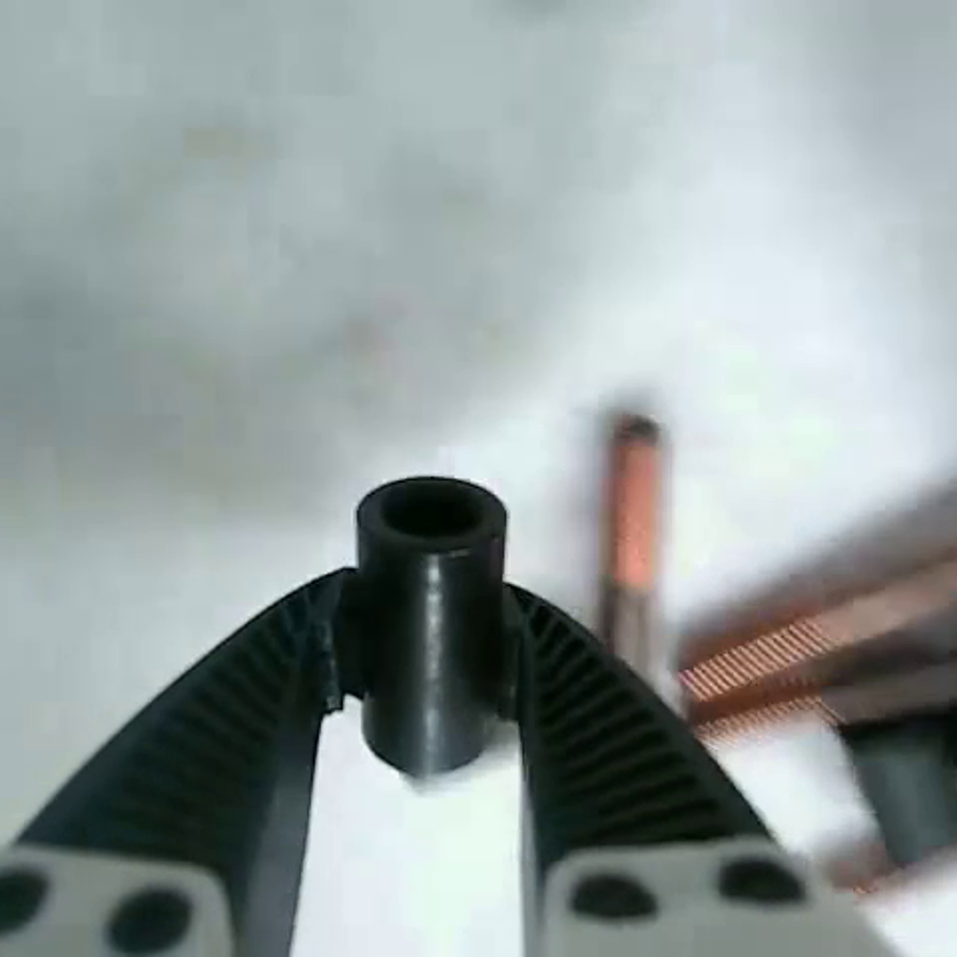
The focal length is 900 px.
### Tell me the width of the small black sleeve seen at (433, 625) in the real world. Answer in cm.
2.0 centimeters

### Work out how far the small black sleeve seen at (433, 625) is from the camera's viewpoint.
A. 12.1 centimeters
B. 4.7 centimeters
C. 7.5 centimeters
A.

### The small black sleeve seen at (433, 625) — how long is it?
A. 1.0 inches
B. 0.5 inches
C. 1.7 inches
C.

